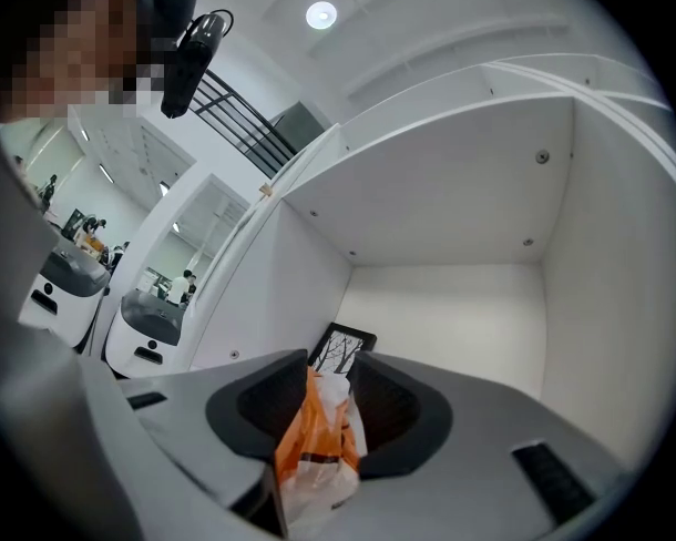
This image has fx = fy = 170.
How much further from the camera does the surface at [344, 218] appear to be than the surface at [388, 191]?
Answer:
by 7.4cm
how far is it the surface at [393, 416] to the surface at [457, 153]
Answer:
19.7cm or so.
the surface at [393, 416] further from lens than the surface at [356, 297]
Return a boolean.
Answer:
False
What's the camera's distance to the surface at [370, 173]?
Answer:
About 16.8cm from the camera.
